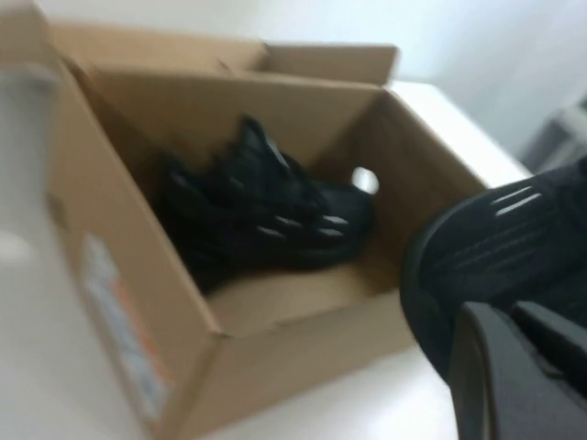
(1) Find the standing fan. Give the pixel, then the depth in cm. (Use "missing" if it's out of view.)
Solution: missing
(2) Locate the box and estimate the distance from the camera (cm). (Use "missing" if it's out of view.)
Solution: (120, 303), 34 centimetres
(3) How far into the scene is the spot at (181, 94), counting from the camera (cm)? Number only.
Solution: 42
